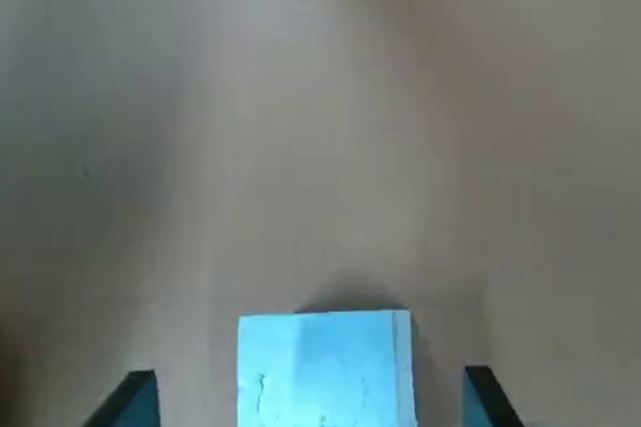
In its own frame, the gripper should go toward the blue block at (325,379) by 0.2 cm to the right and 1.3 cm down.
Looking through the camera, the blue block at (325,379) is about 17.7 cm away.
